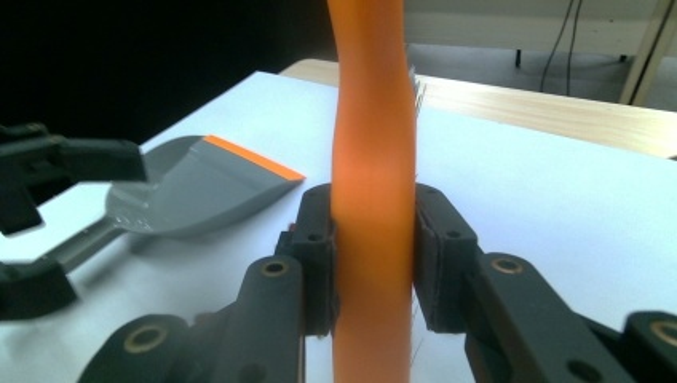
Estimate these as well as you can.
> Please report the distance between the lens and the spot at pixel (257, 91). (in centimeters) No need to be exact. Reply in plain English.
In this image, the depth of the spot at pixel (257, 91) is roughly 51 cm.
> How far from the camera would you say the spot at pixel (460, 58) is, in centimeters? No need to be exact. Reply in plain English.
The spot at pixel (460, 58) is at a depth of 182 cm.
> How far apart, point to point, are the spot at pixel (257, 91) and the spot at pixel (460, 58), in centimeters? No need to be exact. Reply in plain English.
Straight-line distance, the spot at pixel (257, 91) to the spot at pixel (460, 58): 162 cm.
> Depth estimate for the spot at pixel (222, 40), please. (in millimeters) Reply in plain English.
From the lens, the spot at pixel (222, 40) is about 1047 mm away.
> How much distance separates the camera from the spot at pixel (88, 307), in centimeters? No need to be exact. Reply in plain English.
Relative to the camera, the spot at pixel (88, 307) sits at a depth of 28 cm.
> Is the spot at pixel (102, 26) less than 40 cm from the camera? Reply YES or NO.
NO.
